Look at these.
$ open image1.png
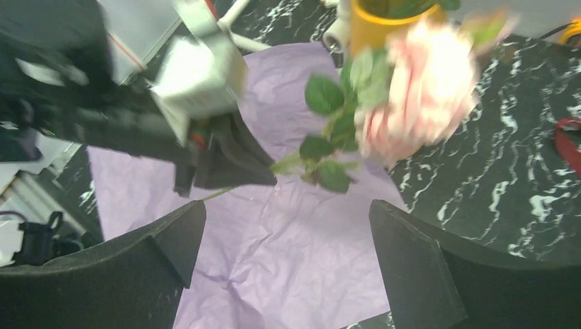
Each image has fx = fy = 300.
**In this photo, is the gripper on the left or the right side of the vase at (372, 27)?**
left

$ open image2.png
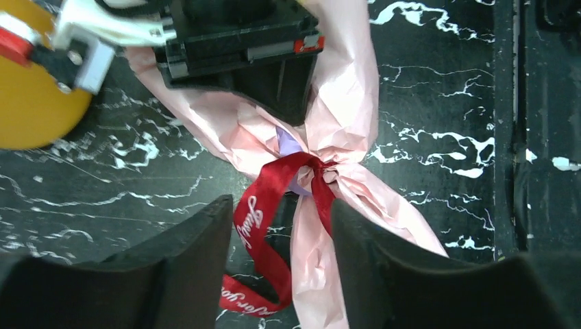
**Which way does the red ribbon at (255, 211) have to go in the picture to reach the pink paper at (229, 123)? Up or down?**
up

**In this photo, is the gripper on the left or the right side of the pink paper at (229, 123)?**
right

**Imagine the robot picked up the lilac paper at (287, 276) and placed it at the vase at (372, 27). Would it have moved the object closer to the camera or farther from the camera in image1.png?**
closer

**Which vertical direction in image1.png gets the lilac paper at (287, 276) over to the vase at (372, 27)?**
up

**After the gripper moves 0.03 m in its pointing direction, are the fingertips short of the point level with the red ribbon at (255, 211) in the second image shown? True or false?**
false

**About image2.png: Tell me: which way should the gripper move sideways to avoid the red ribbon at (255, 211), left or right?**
right

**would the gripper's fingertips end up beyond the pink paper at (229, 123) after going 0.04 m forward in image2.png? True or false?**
false

